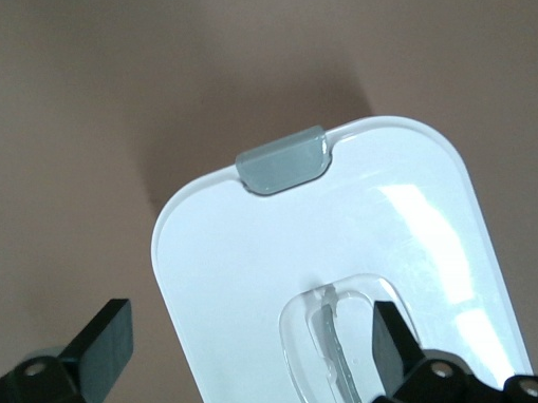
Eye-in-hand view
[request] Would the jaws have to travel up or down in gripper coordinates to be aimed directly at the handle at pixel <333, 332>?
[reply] down
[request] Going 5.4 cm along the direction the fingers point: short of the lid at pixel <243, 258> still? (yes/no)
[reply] yes
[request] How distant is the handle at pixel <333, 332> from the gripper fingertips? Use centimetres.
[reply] 15.0 cm
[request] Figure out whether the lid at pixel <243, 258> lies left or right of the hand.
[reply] left
